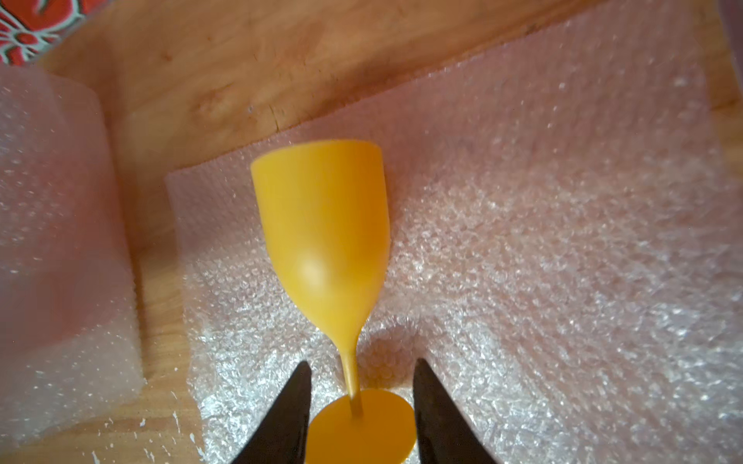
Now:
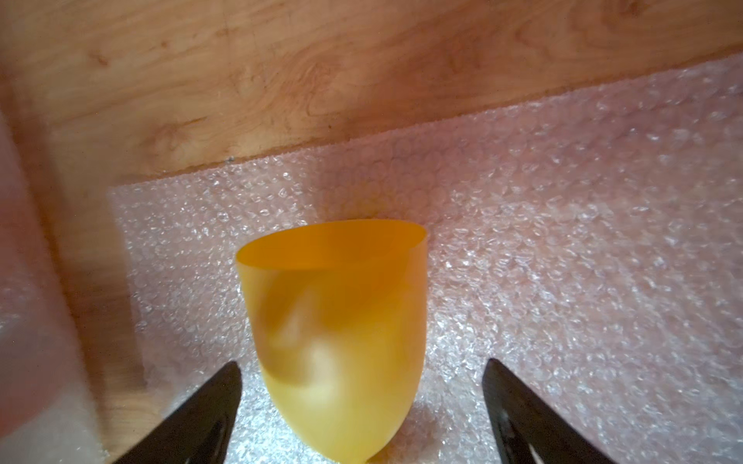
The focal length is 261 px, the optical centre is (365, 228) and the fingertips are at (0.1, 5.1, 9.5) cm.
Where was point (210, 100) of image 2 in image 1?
[238, 71]
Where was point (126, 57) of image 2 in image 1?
[184, 52]
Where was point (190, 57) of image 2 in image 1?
[225, 43]
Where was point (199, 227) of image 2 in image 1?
[230, 194]
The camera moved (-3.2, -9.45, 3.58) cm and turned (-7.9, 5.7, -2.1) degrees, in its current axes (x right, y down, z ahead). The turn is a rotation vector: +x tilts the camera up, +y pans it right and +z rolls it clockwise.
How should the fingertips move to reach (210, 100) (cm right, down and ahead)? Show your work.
In image 1: (238, 71)
Lens distortion: small
Corrected for the turn = (238, 71) rotated by (7.9, -5.7, 2.1) degrees = (196, -1)
Disparity in y = -1 − 100 = -101 px
Pixels from centre = -1 − 228 = -229 px
Depth = (focal length × move down − pixels from centre × move ahead) / disparity = (261 × (-9.45) − (-229) × 3.58) / (-101) = (-2466.45 − (-819.82)) / (-101) = -1646.63 / (-101) = 16.3 cm
Right of the camera ≈ -9.7 cm
Down from the camera ≈ -7.5 cm
Offset = (right, down, depth) − fingertips = (-9.7, -7.5, 16.3) − (0.1, 5.1, 9.5) = (-9.8, -12.6, 6.8) cm
Between the fingers? no
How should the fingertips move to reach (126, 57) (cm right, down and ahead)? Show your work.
In image 1: (184, 52)
Lens distortion: small, but non-square pixels can throw off triangulation
Estimated depth ≈ 18.3 cm
Right of the camera ≈ -16.8 cm
Down from the camera ≈ -11.3 cm
Offset = (right, down, depth) − fingertips = (-16.8, -11.3, 18.3) − (0.1, 5.1, 9.5) = (-16.9, -16.4, 8.8) cm
Between the fingers? no
